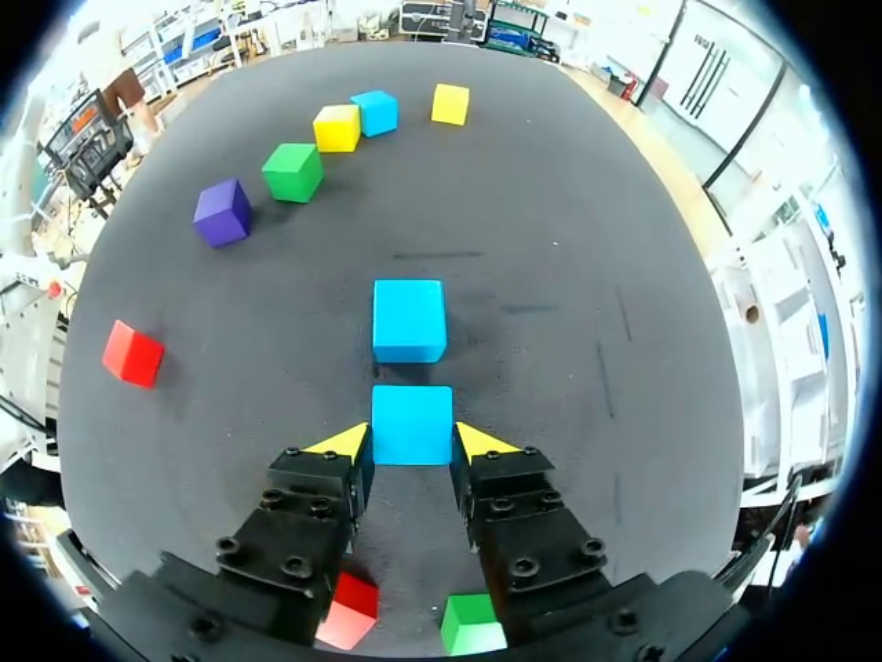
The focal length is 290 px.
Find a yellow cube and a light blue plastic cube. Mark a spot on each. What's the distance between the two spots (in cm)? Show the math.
Yellow cube: at (335, 124), depth ≈ 17.4 cm
Light blue plastic cube: at (411, 417), depth ≈ 10.0 cm
Offset in the image plane ≈ 19.0 cm
Depth offset = 17.4 - 10.0 = 7.4 cm
Straight-line distance = √(offset in the image plane² + depth offset²) = √(19.0² + 7.4²) = 20.4 cm
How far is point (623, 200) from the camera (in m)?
0.211
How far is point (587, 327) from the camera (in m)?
0.158
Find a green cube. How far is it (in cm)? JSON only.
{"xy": [292, 168], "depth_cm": 15.0}
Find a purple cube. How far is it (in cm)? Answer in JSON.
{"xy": [222, 219], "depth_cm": 14.1}
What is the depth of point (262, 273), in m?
0.155
